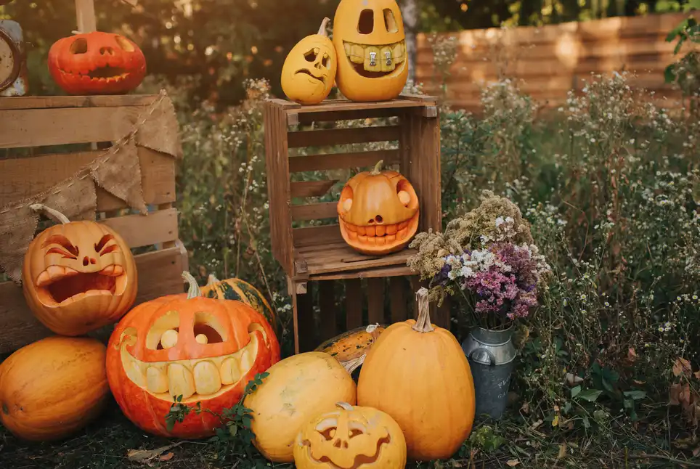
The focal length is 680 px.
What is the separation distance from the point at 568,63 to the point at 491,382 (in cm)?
725

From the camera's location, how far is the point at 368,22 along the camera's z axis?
11.5 ft

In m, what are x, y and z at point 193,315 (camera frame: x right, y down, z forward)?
(-0.72, 0.37, 3.11)

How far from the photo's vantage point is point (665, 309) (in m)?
3.85

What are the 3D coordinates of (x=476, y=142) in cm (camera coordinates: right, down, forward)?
(80, -58, 430)

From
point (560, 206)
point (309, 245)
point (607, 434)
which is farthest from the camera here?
point (560, 206)

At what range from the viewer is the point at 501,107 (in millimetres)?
4934

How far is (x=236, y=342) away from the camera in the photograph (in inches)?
123

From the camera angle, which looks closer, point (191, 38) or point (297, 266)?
point (297, 266)

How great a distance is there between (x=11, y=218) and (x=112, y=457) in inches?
51.3

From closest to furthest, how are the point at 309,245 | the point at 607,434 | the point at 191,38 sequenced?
the point at 607,434 < the point at 309,245 < the point at 191,38

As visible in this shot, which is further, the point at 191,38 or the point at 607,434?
the point at 191,38

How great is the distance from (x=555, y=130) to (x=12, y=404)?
17.7 ft

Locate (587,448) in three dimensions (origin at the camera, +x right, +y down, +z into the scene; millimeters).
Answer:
(1052, 949, 3012)

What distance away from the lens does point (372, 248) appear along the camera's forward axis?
3.52 meters

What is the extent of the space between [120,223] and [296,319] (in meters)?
1.21

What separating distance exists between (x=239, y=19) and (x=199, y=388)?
601cm

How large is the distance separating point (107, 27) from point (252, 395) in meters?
6.04

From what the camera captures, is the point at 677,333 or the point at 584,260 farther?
the point at 584,260

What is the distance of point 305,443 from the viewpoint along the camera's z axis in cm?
271

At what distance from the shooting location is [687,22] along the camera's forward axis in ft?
15.6

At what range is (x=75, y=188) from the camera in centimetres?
360

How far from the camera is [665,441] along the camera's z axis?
303cm
